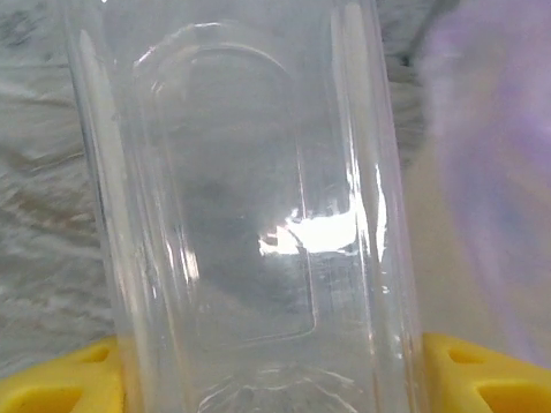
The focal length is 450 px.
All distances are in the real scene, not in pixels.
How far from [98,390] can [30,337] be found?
0.31m

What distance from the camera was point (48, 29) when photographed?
50.7 cm

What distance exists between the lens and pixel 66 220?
0.40 metres

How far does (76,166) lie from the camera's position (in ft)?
1.45

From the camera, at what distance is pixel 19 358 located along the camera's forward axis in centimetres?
32.3

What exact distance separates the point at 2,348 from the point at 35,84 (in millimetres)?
301

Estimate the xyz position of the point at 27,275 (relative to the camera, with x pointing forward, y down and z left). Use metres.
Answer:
(0.362, 0.055, 0.200)

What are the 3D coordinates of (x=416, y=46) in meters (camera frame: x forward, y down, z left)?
(0.836, -0.299, -0.264)

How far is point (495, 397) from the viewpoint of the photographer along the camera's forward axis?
0.227 ft

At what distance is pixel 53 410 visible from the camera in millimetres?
66

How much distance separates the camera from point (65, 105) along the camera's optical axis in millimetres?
489

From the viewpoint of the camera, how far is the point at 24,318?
34.0cm

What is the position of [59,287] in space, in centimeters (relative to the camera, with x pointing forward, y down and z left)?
(36.3, 6.5, 17.4)

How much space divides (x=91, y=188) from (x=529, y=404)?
425 mm

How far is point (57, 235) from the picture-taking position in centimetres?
39.1

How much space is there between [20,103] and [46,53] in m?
0.09

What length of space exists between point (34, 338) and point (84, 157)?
0.19 m
